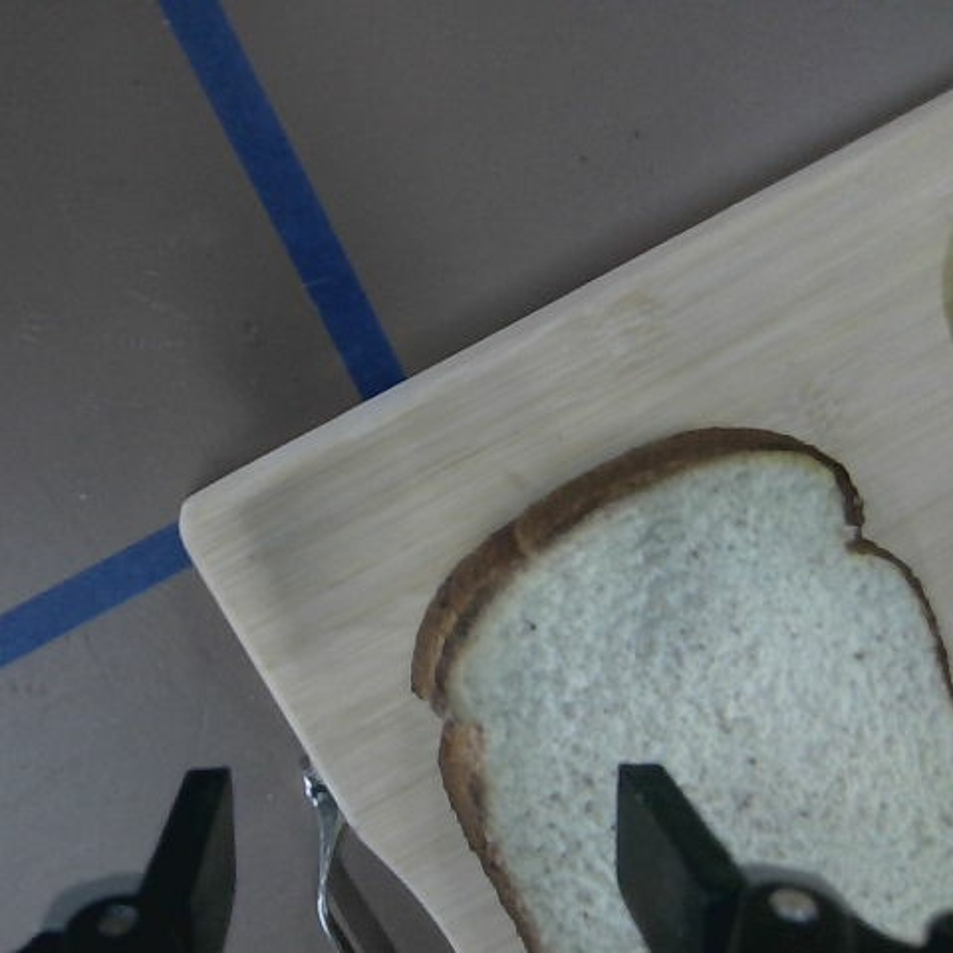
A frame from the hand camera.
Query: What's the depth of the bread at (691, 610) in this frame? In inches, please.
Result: 7.0 inches.
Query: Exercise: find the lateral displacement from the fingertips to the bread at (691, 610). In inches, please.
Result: Right: 2.1 inches.
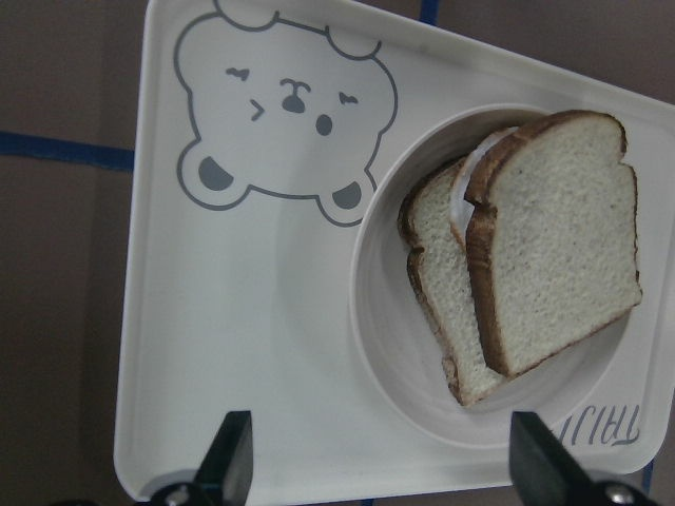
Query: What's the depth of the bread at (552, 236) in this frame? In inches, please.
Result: 10.5 inches.
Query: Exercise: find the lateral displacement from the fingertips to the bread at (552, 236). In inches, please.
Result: Right: 4.1 inches.
